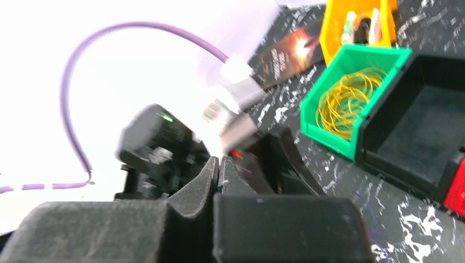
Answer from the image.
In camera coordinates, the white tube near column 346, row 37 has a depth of 52.6 cm.
